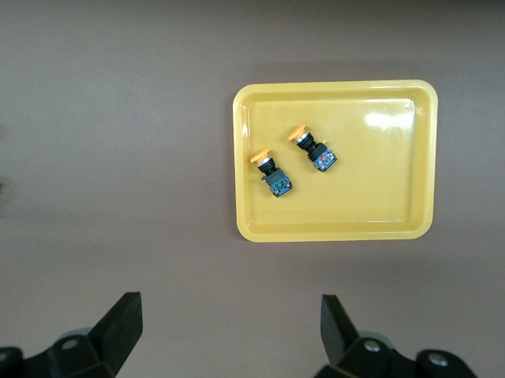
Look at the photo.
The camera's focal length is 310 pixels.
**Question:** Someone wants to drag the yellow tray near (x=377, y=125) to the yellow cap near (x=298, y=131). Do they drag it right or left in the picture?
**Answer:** Left

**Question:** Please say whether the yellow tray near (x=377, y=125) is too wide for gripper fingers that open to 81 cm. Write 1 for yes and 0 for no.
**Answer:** 0

